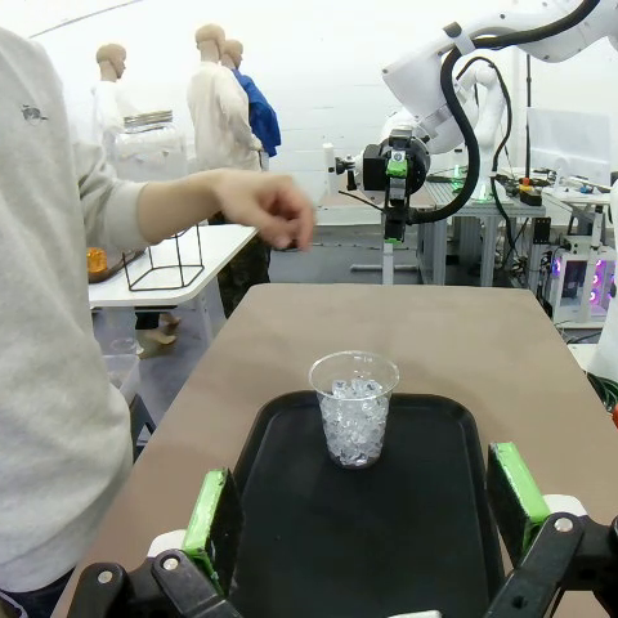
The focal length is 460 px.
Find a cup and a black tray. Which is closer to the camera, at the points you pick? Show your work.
Cup: pixel (352, 380), depth ≈ 50.0 cm
Black tray: pixel (386, 540), depth ≈ 41.1 cm
Compare the depths: 41.1 < 50.0
Answer: black tray
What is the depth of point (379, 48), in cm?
343.5
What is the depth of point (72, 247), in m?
0.436
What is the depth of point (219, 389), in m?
0.625
